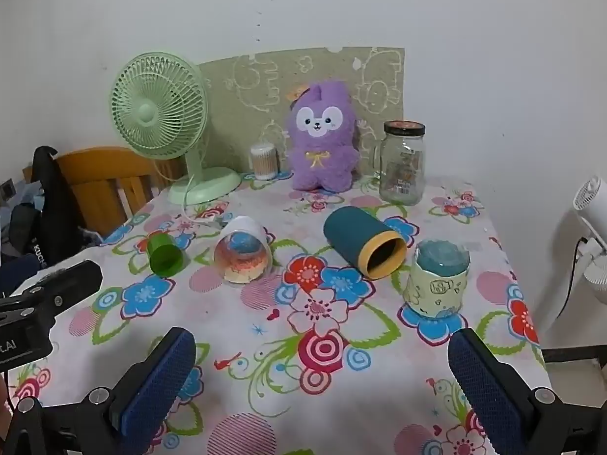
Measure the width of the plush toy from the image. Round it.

12 cm.

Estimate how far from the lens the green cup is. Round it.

41 cm.

